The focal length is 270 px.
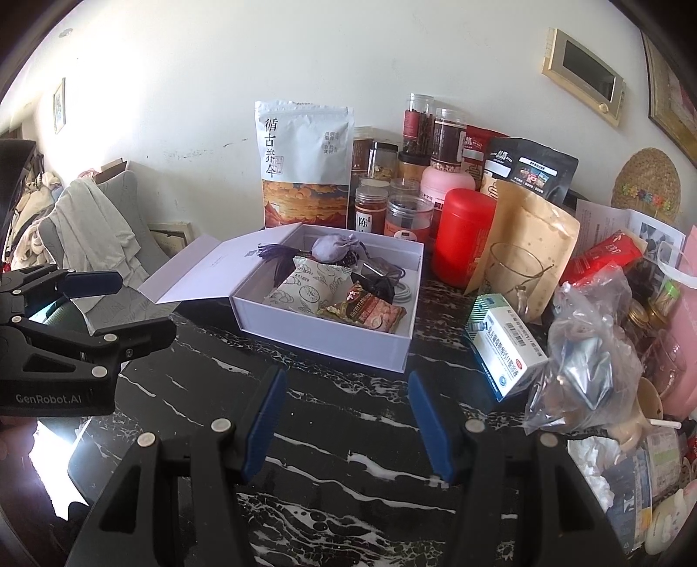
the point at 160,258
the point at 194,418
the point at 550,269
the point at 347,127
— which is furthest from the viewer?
the point at 160,258

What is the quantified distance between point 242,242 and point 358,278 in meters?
0.252

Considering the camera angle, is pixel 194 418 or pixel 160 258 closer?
pixel 194 418

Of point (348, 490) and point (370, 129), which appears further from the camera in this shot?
point (370, 129)

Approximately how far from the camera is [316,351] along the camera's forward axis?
0.329m

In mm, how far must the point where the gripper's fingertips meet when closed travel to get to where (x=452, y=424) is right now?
64

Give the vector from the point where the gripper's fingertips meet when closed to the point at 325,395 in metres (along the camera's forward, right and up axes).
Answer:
(0.155, -0.024, -0.068)

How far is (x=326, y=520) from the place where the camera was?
180 mm

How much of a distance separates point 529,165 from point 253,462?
487 millimetres

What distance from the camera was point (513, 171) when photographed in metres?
0.350

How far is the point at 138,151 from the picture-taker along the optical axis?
70.3 cm

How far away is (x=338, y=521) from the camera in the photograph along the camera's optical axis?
180mm

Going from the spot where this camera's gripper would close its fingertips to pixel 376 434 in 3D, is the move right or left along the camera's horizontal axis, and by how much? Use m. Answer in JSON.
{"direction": "right", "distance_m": 0.030}

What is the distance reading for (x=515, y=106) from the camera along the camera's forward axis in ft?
1.239

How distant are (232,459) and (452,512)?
23.7 cm

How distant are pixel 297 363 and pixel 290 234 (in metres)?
0.230

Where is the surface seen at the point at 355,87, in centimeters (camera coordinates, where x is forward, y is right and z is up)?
(46.6, 2.1, 48.8)

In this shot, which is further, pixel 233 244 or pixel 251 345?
pixel 233 244

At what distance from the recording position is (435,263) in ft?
1.480

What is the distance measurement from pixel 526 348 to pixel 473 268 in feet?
0.628

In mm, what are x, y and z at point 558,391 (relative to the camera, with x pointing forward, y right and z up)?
(205, 225, -95)

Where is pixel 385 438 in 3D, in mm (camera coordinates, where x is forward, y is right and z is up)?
(248, 40, -140)

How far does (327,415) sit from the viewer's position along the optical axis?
0.266 meters

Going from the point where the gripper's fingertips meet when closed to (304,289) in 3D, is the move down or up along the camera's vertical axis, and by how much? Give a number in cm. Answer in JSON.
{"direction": "up", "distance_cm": 5.2}

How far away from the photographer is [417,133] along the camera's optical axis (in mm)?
457

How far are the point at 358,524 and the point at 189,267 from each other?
1.729 ft

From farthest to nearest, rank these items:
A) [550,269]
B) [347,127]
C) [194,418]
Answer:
[347,127] > [550,269] > [194,418]
